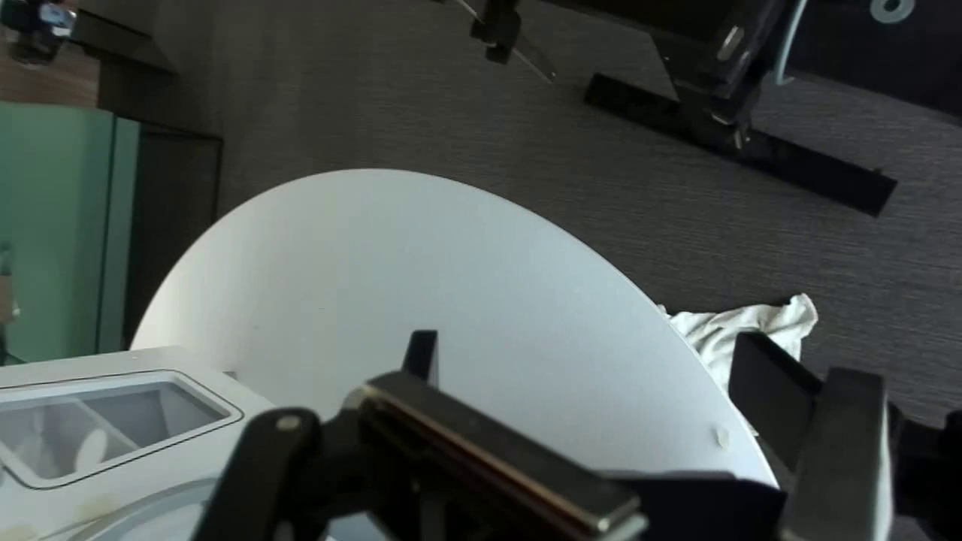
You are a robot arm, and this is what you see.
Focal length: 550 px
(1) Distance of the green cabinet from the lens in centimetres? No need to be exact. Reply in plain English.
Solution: The depth is 151 centimeters.
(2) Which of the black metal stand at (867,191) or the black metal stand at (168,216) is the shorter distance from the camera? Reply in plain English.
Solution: The black metal stand at (867,191) is nearer the lens.
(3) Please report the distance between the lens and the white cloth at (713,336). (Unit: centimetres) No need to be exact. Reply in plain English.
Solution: Close to 114 centimeters.
